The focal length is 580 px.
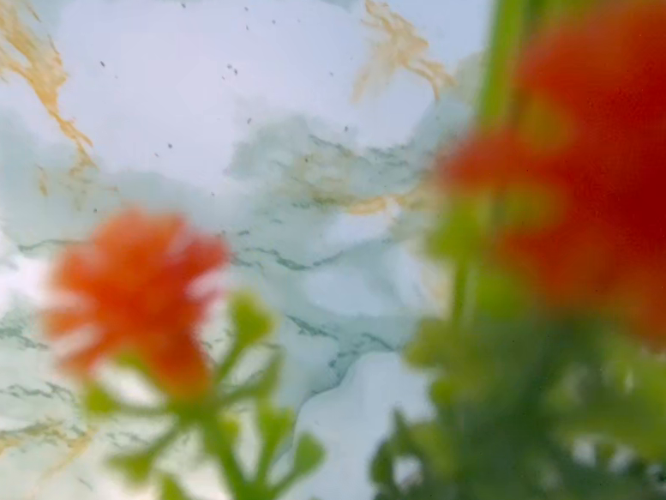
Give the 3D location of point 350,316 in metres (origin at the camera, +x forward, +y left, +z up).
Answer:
(0.154, -0.004, -0.017)

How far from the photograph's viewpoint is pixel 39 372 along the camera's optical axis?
5.51 inches

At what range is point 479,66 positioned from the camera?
15.9cm

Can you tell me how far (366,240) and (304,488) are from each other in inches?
2.58

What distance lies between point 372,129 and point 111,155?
0.066 meters

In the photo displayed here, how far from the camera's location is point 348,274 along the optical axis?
6.04 inches

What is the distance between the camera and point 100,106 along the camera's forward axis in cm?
14.2

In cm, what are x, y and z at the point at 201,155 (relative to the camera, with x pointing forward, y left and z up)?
(14.7, 3.3, 2.1)

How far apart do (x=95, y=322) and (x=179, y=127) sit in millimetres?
50

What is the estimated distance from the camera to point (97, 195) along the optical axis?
0.142 meters

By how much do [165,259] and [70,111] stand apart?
0.039 metres

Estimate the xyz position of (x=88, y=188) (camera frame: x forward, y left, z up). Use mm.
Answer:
(142, 60, 14)

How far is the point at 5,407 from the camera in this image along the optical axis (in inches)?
5.46

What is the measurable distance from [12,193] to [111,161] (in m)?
0.025

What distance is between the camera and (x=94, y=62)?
0.142 meters

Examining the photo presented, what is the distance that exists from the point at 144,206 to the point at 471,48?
92 mm

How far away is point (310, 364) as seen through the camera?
152 millimetres

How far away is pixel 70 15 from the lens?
0.462 feet
